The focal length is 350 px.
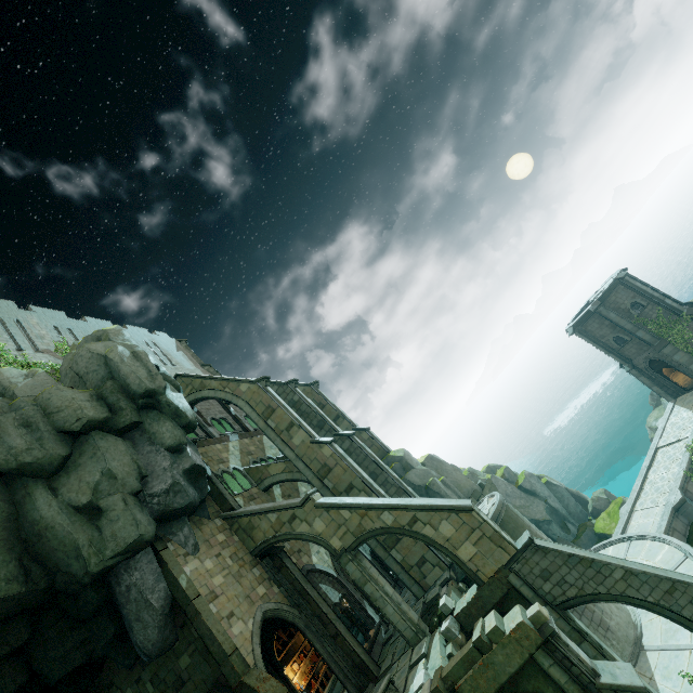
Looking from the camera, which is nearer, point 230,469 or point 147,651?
point 147,651

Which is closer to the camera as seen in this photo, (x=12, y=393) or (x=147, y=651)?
(x=147, y=651)

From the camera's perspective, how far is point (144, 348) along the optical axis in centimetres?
3102

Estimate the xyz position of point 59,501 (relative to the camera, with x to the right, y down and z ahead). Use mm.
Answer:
(-11531, 6233, 13898)

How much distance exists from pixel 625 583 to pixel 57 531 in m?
21.4

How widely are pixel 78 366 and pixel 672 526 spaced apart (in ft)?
114

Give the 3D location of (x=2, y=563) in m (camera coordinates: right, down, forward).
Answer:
(-12.44, 7.86, 12.54)

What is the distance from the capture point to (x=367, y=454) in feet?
81.3

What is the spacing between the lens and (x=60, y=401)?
1538 cm

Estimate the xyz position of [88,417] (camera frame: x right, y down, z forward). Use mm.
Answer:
(-11459, 3147, 15375)

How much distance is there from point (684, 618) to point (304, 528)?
14619 millimetres

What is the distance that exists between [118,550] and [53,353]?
15.6m

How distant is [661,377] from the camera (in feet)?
96.7

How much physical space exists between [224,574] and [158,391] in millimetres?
9328

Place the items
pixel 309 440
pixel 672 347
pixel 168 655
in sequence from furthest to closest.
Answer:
pixel 672 347
pixel 309 440
pixel 168 655

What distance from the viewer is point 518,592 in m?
13.7

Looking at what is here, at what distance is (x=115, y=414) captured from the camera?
54.7 feet

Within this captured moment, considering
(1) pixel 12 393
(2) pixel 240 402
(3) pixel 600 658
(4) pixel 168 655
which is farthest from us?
(2) pixel 240 402

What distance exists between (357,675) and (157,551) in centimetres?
1036

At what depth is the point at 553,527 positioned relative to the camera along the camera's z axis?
2652 centimetres

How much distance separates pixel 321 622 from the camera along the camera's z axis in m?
16.2

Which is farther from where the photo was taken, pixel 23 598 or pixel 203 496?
pixel 203 496

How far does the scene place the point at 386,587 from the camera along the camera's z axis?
608 inches
